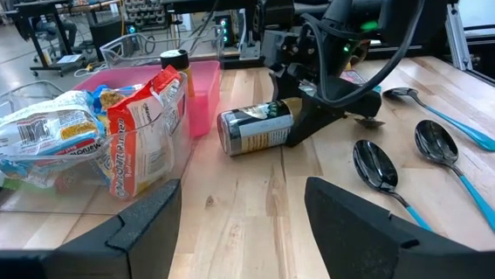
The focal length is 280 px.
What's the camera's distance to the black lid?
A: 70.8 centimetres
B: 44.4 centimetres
B

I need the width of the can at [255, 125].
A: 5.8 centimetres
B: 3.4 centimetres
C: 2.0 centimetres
A

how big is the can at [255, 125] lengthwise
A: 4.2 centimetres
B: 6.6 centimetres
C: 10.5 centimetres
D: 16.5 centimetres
C

